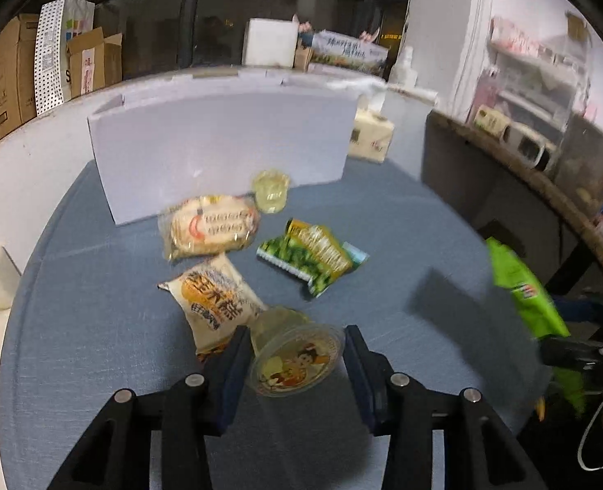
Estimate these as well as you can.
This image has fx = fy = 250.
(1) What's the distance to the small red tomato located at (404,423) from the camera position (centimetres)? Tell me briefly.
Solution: I don't see any small red tomato in this image.
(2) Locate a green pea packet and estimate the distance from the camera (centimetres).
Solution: (313,255), 17.2 centimeters
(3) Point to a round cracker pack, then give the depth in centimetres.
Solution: (210,226), 19.9 centimeters
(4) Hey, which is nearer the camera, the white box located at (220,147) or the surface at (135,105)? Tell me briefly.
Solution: That would be the surface at (135,105).
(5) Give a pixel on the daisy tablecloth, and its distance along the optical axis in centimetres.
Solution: I don't see any daisy tablecloth in this image.
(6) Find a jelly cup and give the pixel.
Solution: (296,358)
